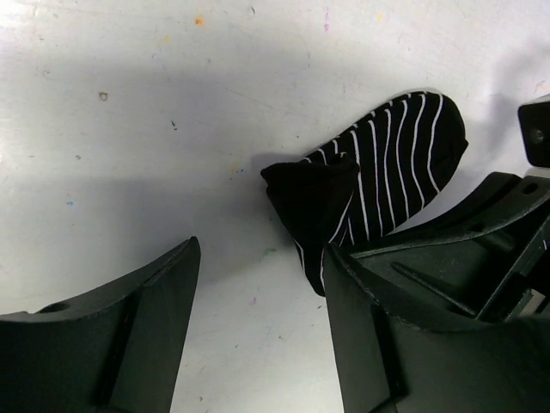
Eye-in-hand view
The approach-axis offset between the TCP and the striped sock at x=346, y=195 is 3.4cm.
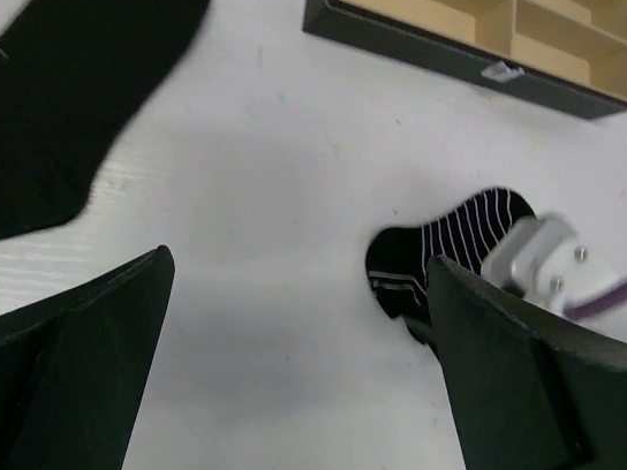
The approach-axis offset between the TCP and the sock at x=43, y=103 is 13.5cm.
